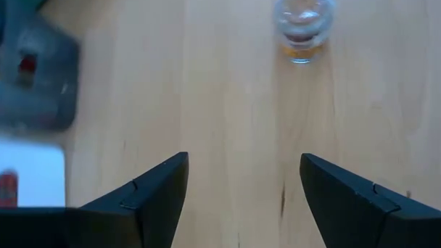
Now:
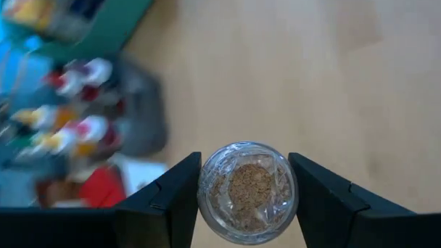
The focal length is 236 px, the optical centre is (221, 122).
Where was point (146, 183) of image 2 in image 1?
[20, 171]
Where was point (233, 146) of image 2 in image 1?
moved
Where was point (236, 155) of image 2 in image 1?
moved
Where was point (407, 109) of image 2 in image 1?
[335, 142]
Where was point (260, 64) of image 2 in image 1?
[190, 52]
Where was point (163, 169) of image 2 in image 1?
[60, 155]
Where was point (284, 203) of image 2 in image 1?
moved
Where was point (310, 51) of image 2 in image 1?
[248, 48]
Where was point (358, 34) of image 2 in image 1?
hidden
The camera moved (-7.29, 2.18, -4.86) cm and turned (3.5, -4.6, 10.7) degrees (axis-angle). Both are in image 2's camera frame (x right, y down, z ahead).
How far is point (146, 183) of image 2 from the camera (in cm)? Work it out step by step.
In image 1: (20, 171)
Lens distortion: small
Corrected for the turn = (20, 171) rotated by (-3.5, 4.6, -10.7) degrees = (60, 216)
Parallax in x = 60 - 146 = -86 px
Pixels from centre = 60 - 221 = -161 px
Depth = (focal length × move right - pixels from centre × move ahead) / parallax = (236 × (-7.29) - (-161) × (-4.86)) / (-86) = (-1720.44 - 782.46) / (-86) = -2502.9 / (-86) = 29.1 cm
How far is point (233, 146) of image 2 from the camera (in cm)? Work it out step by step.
In image 1: it moved, so can't triangulate
Depth by eye ≈ 9.3 cm
